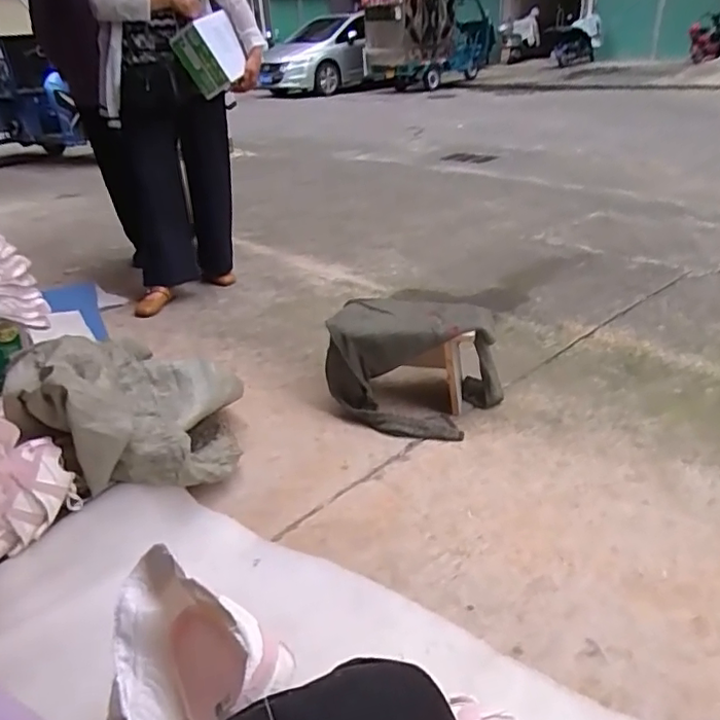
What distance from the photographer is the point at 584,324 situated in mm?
1918

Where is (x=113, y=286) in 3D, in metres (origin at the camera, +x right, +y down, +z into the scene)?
(-0.987, -0.295, 2.298)

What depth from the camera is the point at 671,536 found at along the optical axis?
107.3 centimetres

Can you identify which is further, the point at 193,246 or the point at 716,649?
the point at 193,246

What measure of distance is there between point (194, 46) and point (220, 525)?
4.656 feet

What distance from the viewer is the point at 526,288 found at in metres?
2.256

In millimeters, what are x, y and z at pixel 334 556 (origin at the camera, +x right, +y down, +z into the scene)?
(-46, 362, 1053)

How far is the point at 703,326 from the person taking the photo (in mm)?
1915

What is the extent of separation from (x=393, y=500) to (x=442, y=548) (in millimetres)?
155

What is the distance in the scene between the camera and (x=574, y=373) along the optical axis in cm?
164.0

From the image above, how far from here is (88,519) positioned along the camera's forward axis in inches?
42.29

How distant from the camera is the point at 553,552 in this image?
1027 millimetres

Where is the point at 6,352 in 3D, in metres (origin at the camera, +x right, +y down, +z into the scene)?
(-0.874, -0.019, 1.418)

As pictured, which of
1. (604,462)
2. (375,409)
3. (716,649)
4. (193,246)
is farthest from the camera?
(193,246)

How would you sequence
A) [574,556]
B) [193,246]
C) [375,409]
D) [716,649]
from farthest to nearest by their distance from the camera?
1. [193,246]
2. [375,409]
3. [574,556]
4. [716,649]

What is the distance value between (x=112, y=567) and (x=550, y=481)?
34.43 inches

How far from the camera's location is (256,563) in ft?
3.380

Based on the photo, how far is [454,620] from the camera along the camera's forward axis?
915 millimetres

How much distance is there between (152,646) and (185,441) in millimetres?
597

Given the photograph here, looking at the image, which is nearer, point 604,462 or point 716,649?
point 716,649

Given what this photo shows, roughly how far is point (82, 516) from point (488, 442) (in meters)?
0.865

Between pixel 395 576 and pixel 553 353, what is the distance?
101.7 centimetres
